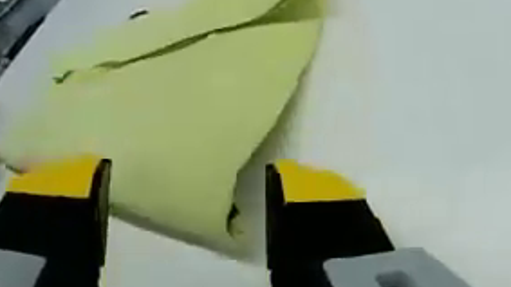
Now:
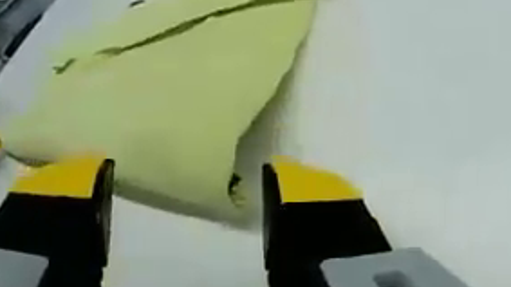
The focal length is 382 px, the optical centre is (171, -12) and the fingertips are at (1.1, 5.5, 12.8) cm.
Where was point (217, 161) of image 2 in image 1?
[216, 185]
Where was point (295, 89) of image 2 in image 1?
[298, 114]
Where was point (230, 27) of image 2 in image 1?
[232, 46]
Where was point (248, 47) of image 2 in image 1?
[250, 69]
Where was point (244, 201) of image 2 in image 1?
[242, 234]
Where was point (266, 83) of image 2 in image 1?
[267, 112]
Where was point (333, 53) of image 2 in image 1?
[339, 69]
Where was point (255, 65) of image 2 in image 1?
[256, 88]
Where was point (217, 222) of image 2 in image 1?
[216, 252]
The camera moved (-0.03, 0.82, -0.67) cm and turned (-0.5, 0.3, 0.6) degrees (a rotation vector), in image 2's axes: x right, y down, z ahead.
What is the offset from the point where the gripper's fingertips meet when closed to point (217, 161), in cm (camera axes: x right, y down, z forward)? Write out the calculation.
Same point in image 1: (216, 185)
Lens distortion: too large to triangulate
Estimated depth ≈ 15.3 cm
Right of the camera ≈ 2.0 cm
Down from the camera ≈ 7.5 cm
From the fingertips = (right, down, depth) - fingertips = (2.0, 7.5, 15.3) - (1.1, 5.5, 12.8) = (0.9, 2.0, 2.5) cm
If I closed now, would that point be between the fingertips? no
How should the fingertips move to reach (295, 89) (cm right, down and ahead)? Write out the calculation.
Same point in image 1: (298, 114)
Lens distortion: too large to triangulate
Estimated depth ≈ 17.7 cm
Right of the camera ≈ 6.1 cm
Down from the camera ≈ 5.0 cm
From the fingertips = (right, down, depth) - fingertips = (6.1, 5.0, 17.7) - (1.1, 5.5, 12.8) = (5.0, -0.5, 4.9) cm
If I closed now, would that point be between the fingertips? no
